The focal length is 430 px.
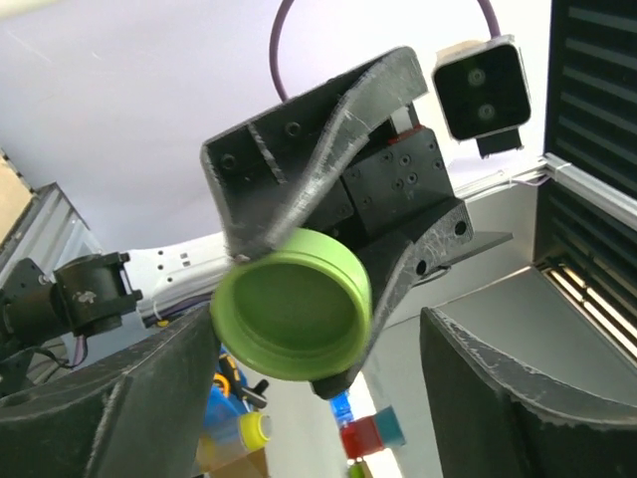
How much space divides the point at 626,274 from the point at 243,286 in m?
3.25

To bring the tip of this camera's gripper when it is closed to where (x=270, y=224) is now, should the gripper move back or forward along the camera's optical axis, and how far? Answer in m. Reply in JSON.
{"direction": "back", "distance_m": 0.025}

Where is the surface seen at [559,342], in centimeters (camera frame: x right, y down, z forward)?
(172.6, 73.6, 296.5)

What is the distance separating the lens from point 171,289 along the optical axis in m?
0.52

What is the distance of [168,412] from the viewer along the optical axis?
0.10m

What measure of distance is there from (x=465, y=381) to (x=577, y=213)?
3323 mm

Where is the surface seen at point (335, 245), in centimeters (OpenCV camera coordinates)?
(0.6, 0.2, 13.4)

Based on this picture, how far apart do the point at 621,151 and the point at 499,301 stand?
1448mm

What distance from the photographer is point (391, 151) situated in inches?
8.02

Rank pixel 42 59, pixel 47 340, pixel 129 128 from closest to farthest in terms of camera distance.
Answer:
pixel 47 340
pixel 42 59
pixel 129 128

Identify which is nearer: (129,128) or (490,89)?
(490,89)

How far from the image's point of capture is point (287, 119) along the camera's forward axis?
183 millimetres

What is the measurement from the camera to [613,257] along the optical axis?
9.040 feet

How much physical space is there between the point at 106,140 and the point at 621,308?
3.27 m

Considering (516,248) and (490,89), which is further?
(516,248)

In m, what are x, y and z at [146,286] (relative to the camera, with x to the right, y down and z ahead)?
(-0.196, 0.054, 0.500)

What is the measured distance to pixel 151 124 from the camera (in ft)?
2.36

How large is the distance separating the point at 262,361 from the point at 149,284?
402 mm

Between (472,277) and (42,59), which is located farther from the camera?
(472,277)

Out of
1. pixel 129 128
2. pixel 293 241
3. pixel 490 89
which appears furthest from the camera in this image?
pixel 129 128

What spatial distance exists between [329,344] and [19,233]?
2.027ft

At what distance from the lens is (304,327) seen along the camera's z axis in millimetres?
144

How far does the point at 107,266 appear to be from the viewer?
1.596 ft

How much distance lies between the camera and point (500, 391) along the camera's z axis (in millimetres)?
76

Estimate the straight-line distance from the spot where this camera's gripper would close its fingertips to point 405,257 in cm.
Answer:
5.5

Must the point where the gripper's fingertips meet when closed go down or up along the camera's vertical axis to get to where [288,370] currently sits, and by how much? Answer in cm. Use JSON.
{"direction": "down", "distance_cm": 1.8}

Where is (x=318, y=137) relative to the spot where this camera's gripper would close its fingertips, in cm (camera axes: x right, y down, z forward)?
(0.0, -6.7, 3.0)
